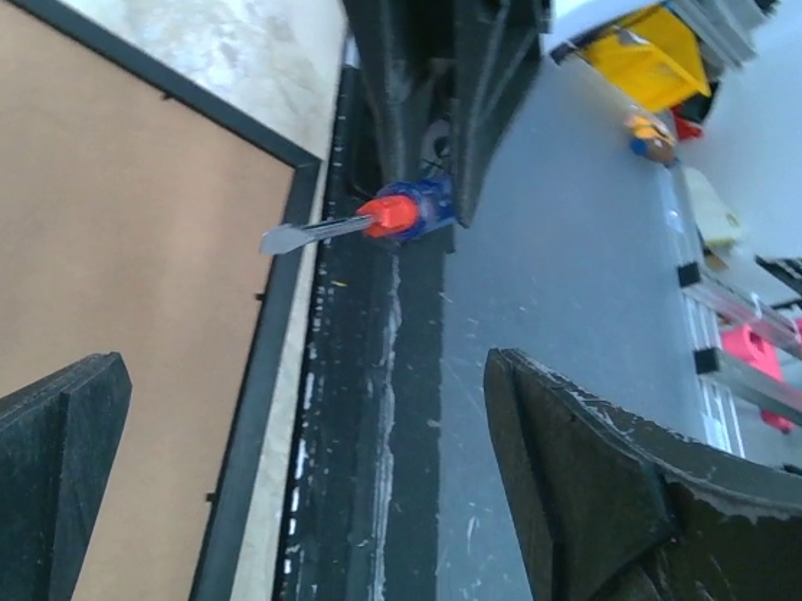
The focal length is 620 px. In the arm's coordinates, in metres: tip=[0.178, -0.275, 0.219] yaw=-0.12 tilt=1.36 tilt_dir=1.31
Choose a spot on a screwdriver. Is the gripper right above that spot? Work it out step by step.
Screwdriver: pixel (408, 211)
Going straight down, the gripper lands at: (93, 475)
Offset right in the image ~ 0.044 m
Offset up in the image ~ 0.064 m
Image right, in the arm's axes = (cos(yaw), sin(yaw)) = (cos(-0.12), sin(-0.12)) = (0.993, -0.120)
Image up, in the arm's axes = (-sin(yaw), cos(yaw)) = (0.120, 0.993)
Move = offset right * image right + offset up * image up = 0.044 * (0.993, -0.120) + 0.064 * (0.120, 0.993) = (0.051, 0.058) m
Target = tip + move = (0.178, -0.275) + (0.051, 0.058) = (0.229, -0.217) m
Distance to move = sqrt(0.051**2 + 0.058**2) = 0.077 m
Lined up (within 0.02 m)? 0.077 >= 0.02, so no
